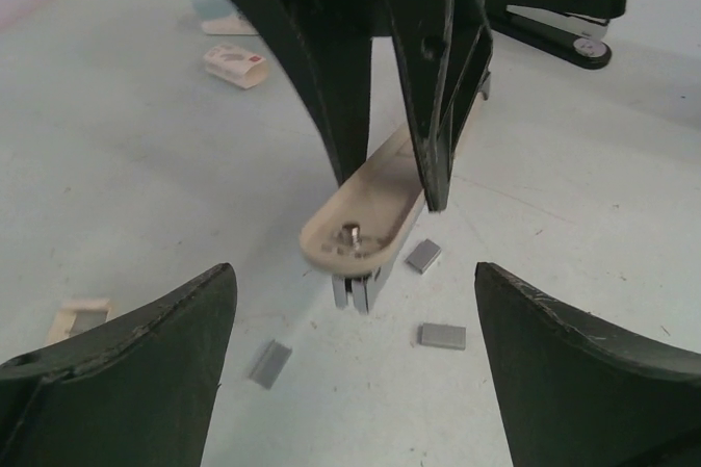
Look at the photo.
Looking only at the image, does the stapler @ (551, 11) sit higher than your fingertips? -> Yes.
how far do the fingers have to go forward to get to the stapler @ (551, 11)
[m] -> 0.324 metres.
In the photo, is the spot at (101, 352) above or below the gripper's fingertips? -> Below.
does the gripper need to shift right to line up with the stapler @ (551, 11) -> Yes.
